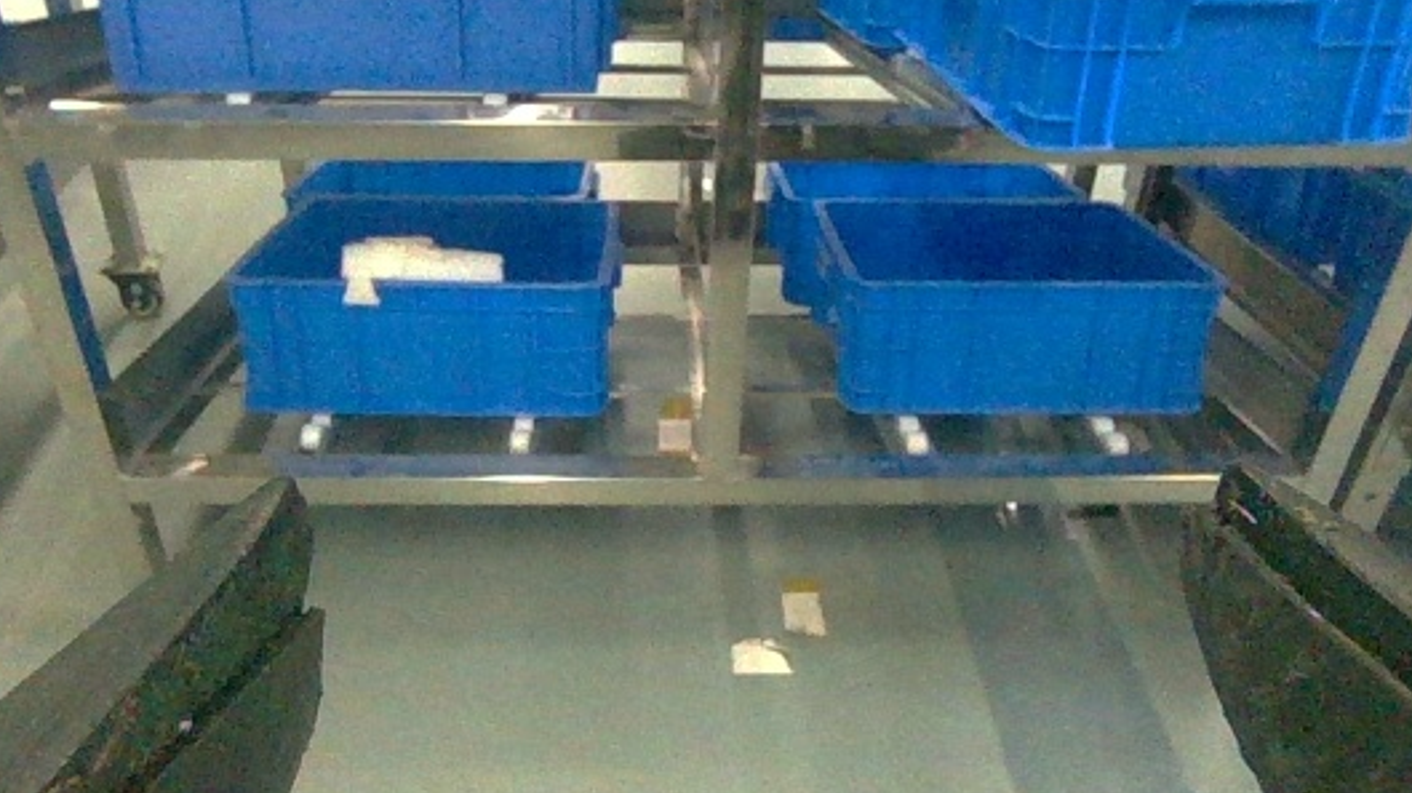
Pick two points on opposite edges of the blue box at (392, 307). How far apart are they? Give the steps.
Physical size ≈ 41.2 cm
Endpoints: (235, 305), (612, 310)
Apparent size = sqrt((612 - 235)^2 + (310 - 305)^2) = 377 px
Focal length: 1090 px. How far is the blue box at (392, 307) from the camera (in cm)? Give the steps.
Distance = focal length * physical size / apparent size = 1090 * 41.2 / 377 = 119.1 cm
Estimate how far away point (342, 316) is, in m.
1.186
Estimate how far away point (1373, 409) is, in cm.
118.0
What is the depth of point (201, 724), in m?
0.081
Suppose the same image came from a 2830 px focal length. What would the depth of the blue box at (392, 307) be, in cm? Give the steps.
Distance = focal length * physical size / apparent size = 2830 * 41.2 / 377 = 309.3 cm
